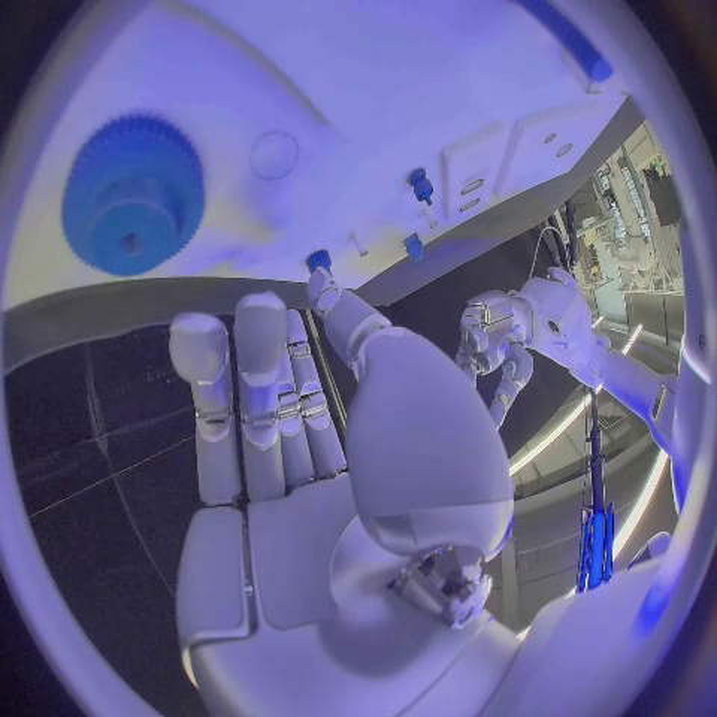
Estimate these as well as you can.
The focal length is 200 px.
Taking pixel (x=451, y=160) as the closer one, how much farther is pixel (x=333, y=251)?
The camera's distance to pixel (x=333, y=251) is greater than its distance to pixel (x=451, y=160) by 8.4 cm.

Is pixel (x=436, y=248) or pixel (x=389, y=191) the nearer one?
Pixel (x=436, y=248) and pixel (x=389, y=191) differ in depth, and the closer of them is pixel (x=389, y=191).

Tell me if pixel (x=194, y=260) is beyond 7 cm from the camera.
Yes.

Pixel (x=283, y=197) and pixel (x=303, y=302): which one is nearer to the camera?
Checking pixel (x=283, y=197) against pixel (x=303, y=302), the one with less depth is pixel (x=283, y=197).

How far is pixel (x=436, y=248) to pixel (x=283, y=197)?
The direct distance between pixel (x=436, y=248) and pixel (x=283, y=197) works out to 30.4 cm.

